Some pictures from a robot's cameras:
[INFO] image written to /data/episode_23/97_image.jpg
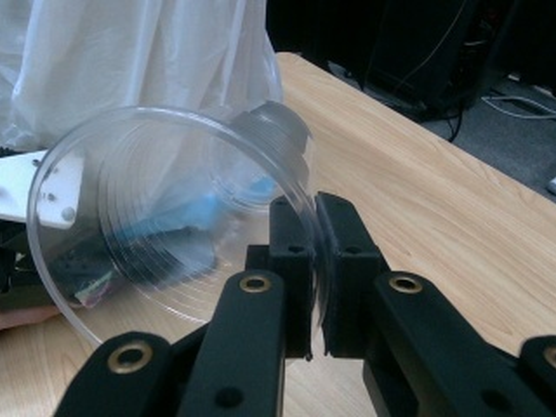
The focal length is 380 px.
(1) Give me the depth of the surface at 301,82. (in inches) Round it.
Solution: ~23 inches
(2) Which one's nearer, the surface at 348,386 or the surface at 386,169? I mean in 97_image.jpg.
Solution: The surface at 348,386
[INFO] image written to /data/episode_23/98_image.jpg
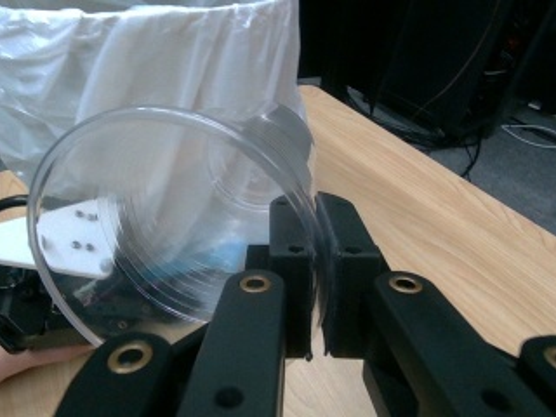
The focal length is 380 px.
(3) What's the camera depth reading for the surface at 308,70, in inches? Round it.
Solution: ~63 inches
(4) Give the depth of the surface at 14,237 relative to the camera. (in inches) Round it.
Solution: ~7 inches
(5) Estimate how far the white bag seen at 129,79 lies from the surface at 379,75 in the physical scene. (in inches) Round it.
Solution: ~62 inches
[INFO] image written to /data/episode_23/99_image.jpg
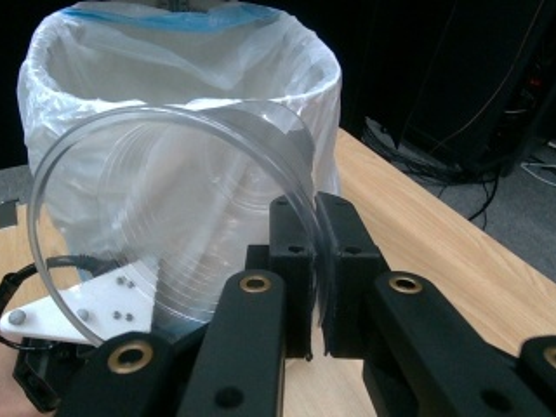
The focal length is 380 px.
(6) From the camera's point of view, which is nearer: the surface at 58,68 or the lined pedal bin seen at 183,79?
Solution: The surface at 58,68
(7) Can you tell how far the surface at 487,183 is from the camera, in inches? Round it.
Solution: ~66 inches
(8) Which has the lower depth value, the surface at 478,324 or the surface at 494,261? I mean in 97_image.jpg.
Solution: The surface at 478,324
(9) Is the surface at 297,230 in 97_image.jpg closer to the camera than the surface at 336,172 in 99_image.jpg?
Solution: Yes
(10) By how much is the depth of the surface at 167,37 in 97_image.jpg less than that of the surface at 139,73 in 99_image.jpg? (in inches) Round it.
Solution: 4 inches
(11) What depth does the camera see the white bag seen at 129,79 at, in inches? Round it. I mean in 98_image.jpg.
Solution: ~7 inches
